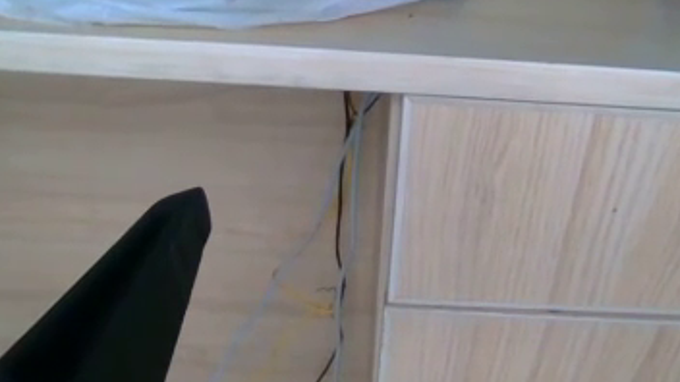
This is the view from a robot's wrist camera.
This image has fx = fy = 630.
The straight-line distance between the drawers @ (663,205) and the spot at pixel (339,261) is 66.7 cm.
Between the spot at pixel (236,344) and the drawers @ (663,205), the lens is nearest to the drawers @ (663,205).
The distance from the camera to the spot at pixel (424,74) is 25.5 cm.
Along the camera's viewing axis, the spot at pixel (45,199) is 91.7 cm out.
